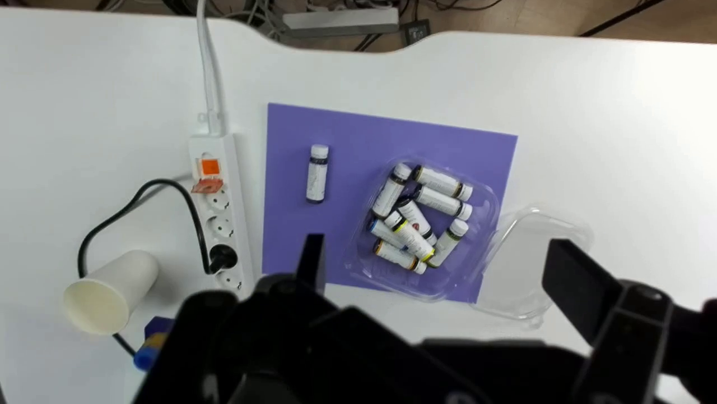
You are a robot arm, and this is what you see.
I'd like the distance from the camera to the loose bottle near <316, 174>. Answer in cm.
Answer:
53.9 cm
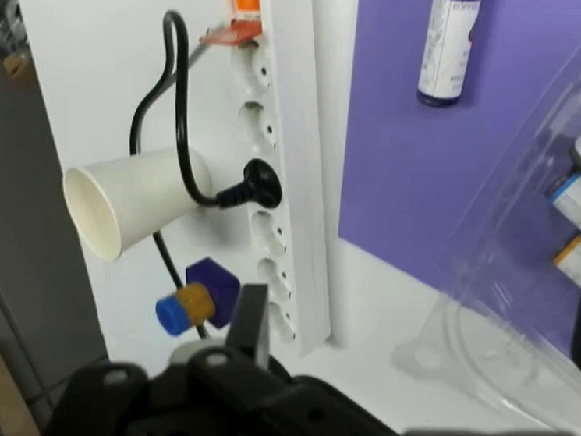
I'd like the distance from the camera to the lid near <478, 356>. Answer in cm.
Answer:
39.4 cm
